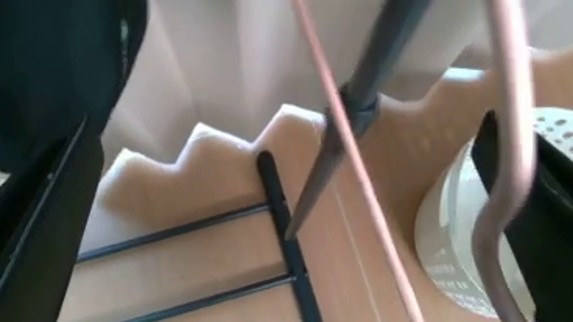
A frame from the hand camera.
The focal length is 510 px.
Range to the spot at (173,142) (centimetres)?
106.9
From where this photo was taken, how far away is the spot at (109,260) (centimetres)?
107.7
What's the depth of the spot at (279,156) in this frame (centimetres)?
116.5
